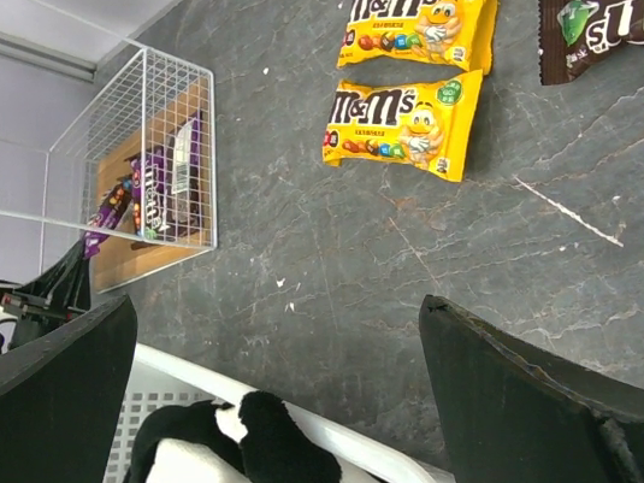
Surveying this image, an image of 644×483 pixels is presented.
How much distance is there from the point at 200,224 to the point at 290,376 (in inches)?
7.21

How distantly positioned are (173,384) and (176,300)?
128 millimetres

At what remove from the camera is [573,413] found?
0.243 ft

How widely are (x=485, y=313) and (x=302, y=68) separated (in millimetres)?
265

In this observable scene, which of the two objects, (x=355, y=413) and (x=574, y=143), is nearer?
(x=574, y=143)

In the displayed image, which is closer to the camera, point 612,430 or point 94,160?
point 612,430

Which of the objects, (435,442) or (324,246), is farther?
(324,246)

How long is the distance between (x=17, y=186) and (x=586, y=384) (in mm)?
904

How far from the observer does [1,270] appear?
0.783 m

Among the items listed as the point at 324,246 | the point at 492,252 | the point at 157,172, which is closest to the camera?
the point at 492,252

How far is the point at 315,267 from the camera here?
1.353ft

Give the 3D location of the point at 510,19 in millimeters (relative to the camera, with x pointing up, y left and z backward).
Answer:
(132, -112, -319)

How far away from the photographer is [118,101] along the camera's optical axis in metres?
0.731

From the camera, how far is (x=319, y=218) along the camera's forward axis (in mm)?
416

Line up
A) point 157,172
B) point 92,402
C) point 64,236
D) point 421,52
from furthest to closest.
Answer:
point 64,236 → point 157,172 → point 421,52 → point 92,402

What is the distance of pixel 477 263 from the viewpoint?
31.6 cm

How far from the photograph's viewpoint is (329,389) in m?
0.387

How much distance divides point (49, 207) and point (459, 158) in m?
0.749

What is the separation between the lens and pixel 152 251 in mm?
589

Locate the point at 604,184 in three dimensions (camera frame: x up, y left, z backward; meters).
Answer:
(0.028, -0.142, -0.273)

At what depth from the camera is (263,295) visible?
1.495 ft

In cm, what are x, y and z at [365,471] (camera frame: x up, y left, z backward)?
(-11.0, -2.0, -24.9)

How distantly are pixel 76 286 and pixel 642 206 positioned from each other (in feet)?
1.764
